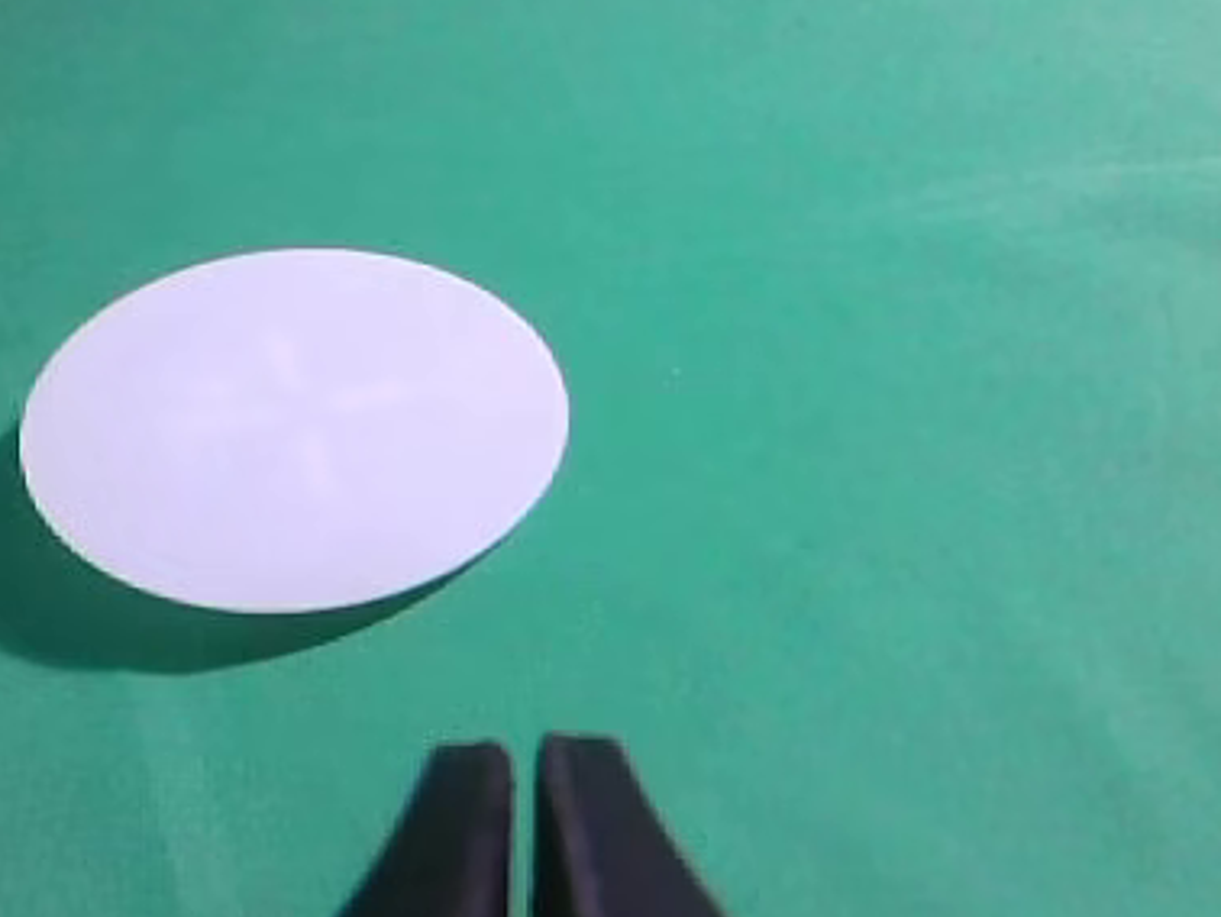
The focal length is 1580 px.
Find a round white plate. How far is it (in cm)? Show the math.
Position in the image: (282, 431)
Edge pixels: (20, 431), (566, 431)
Size in the image = 566 - 20 = 546 px
Real size ≈ 11.9 cm
Depth = focal length · real size / size in the image = 1580 · 11.9 / 546 = 34.4 cm
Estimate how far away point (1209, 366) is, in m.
0.33
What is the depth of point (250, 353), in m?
0.37
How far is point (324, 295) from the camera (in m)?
0.38
